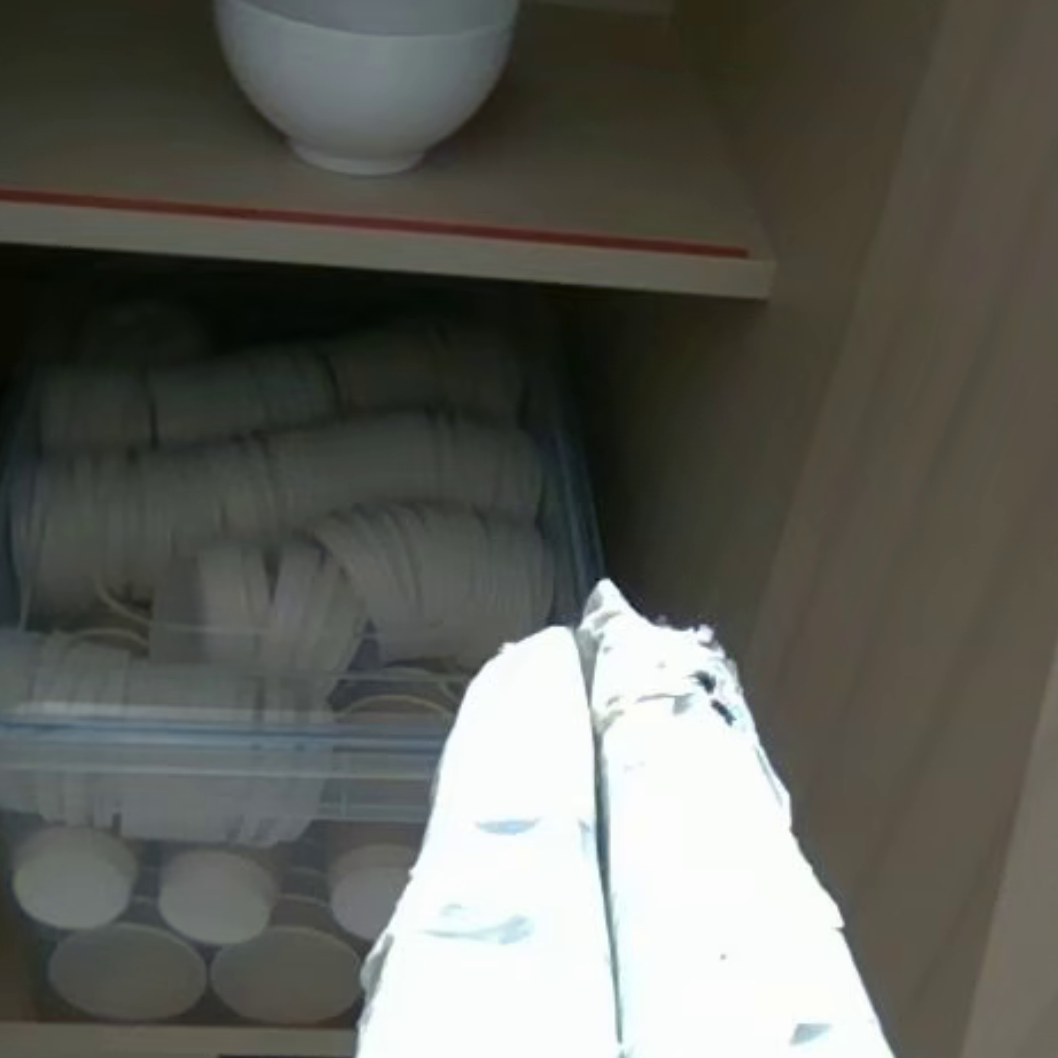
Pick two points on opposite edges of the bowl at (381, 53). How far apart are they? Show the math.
True size ≈ 10.3 cm
Opposite edges: (223, 53), (506, 53)
Apparent size = 506 - 223 = 283 px
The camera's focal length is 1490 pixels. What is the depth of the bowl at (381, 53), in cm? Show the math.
Depth = focal length · true size / apparent size = 1490 · 10.3 / 283 = 54.2 cm
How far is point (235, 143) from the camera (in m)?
0.578
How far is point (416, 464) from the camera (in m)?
0.798
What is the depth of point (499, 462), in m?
0.802
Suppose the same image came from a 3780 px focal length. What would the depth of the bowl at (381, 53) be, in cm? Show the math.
Depth = focal length · true size / apparent size = 3780 · 10.3 / 283 = 137.6 cm
